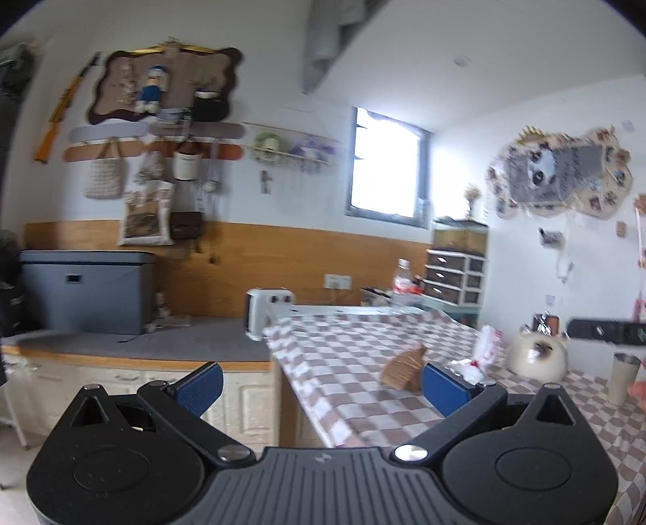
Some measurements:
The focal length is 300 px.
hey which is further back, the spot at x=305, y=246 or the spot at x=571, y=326 the spot at x=305, y=246
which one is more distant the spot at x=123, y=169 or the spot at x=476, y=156 the spot at x=476, y=156
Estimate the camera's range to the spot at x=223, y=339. 4.3 feet
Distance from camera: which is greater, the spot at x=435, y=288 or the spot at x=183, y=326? the spot at x=435, y=288
